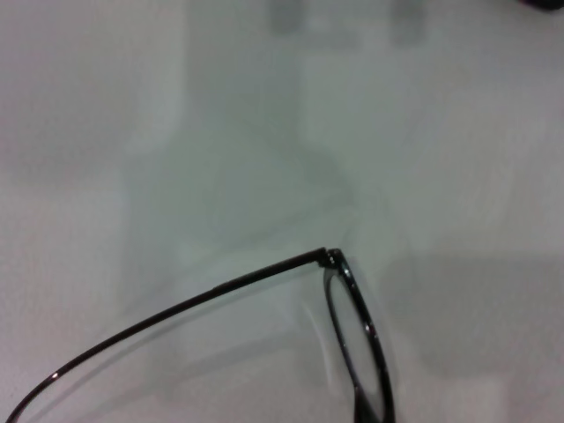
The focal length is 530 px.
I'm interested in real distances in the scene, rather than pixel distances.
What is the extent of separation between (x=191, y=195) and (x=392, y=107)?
9.6 cm

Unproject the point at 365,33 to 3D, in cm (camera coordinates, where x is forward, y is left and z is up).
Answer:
(24.0, -3.5, 8.0)

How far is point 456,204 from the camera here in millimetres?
234

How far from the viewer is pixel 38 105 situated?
0.702 feet

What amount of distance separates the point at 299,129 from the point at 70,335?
12.3 cm

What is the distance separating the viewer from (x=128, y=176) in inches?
8.48

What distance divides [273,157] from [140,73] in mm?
65

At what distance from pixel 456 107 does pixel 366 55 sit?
0.152 ft

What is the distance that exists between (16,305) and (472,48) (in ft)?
0.72

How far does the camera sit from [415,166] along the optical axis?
0.768 feet

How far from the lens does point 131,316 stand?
208 millimetres

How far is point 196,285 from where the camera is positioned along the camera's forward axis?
21.3cm

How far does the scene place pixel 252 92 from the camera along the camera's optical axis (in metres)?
0.23

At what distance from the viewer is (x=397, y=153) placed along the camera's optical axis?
23.4 centimetres

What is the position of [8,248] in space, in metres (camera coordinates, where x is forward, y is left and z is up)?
(0.206, 0.107, -0.014)

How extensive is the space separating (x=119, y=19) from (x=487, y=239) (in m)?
0.18

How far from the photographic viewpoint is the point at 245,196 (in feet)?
0.72

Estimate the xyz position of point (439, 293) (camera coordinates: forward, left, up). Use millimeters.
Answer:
(227, -64, -34)
